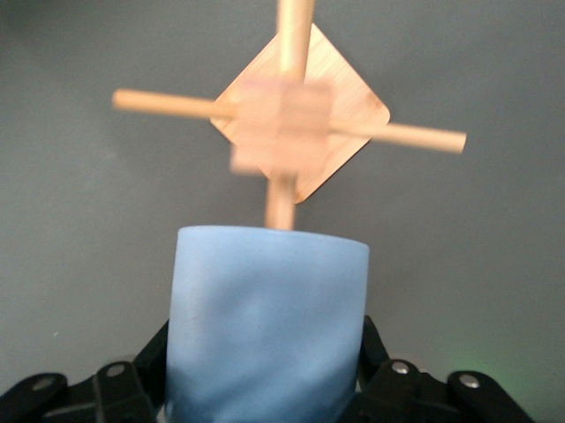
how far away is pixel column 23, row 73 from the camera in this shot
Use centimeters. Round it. 42 centimeters
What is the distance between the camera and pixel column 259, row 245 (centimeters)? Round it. 10 centimeters
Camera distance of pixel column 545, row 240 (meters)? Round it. 0.45 meters
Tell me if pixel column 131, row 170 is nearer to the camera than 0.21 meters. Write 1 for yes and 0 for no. 0
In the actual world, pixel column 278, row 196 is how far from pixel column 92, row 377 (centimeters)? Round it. 8 centimeters
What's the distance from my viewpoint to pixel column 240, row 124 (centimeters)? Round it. 9 centimeters
